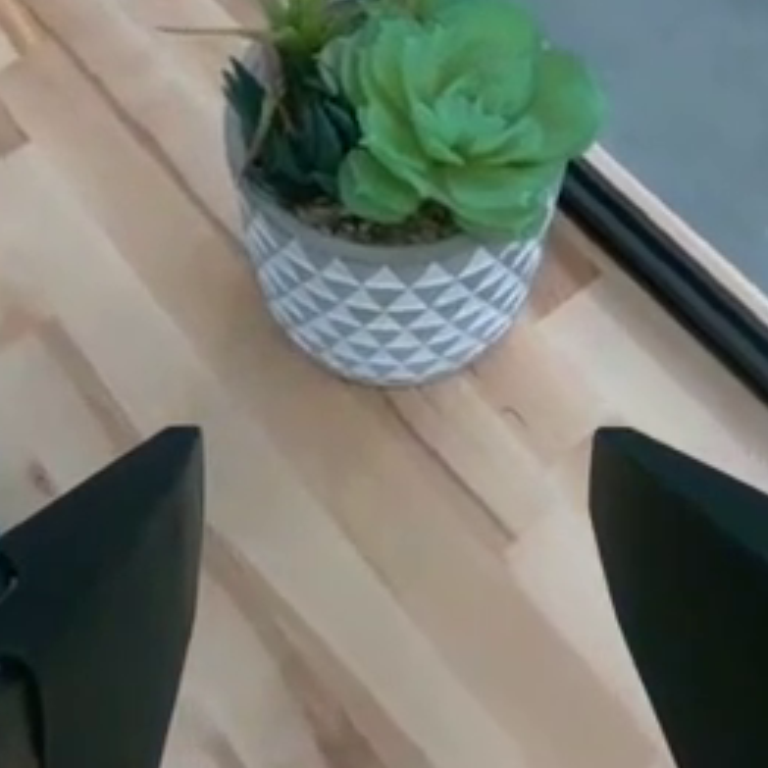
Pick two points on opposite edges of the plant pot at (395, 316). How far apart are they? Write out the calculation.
True size ≈ 10.9 cm
Edges: (258, 272), (512, 319)
Size in pixels = √((512 - 258)² + (319 - 272)²) = 258 px
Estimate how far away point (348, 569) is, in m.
0.413
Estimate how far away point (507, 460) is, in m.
0.429
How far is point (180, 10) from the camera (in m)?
0.549
